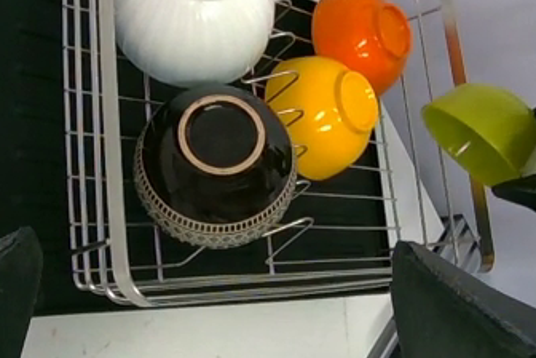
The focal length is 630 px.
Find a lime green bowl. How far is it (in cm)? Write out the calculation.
Location: (484, 125)
Opposite edges: (460, 87), (515, 178)
Apparent span = sqrt((515 - 460)^2 + (178 - 87)^2) = 106 px
Actual span ≈ 8.5 cm
Depth = focal length * actual span / apparent span = 630 * 8.5 / 106 = 50.5 cm
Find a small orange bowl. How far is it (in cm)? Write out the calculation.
Location: (359, 29)
Opposite edges: (317, 4), (405, 62)
Apparent span = sqrt((405 - 317)^2 + (62 - 4)^2) = 105 px
Actual span ≈ 10.1 cm
Depth = focal length * actual span / apparent span = 630 * 10.1 / 105 = 60.6 cm
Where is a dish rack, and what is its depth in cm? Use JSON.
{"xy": [345, 221], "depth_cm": 59.6}
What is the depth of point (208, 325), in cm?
52.1
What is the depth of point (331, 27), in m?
0.585
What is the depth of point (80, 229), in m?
0.411
